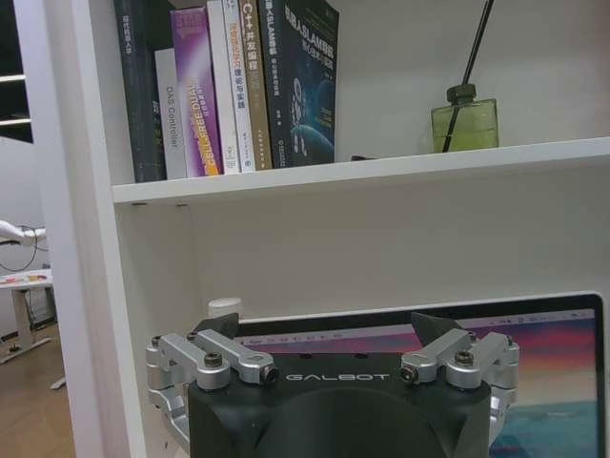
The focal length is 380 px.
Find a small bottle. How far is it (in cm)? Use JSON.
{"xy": [475, 124], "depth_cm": 53.4}
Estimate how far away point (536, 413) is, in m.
0.29
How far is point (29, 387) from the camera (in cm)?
253.2
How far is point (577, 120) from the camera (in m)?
0.59
